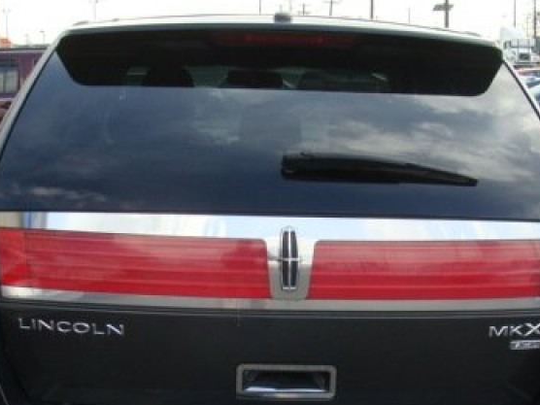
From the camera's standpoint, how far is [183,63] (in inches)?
115

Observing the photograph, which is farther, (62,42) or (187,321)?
(62,42)

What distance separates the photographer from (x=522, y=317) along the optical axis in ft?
8.61

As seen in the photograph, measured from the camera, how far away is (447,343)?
102 inches

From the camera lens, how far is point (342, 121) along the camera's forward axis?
2789 mm

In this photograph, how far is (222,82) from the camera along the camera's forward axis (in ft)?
9.44

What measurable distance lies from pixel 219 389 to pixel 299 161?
637 millimetres

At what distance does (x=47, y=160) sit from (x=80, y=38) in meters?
0.52

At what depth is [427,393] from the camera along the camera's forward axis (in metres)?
2.61

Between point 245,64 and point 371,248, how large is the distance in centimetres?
72

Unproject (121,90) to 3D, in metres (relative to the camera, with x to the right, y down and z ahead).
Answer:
(-0.43, -0.32, 2.87)

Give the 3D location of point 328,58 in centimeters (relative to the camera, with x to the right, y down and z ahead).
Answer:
(17, -42, 297)

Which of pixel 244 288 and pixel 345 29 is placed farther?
pixel 345 29

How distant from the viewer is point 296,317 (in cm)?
253

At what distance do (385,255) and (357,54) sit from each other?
712 millimetres

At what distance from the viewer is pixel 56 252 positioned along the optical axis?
2.56 m

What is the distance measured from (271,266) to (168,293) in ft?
0.90

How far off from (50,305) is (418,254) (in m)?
0.96

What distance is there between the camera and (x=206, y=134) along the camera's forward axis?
2.72 metres

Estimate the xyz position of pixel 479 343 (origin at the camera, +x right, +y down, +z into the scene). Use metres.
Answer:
(0.55, 0.37, 2.60)

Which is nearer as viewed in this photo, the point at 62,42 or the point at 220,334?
the point at 220,334
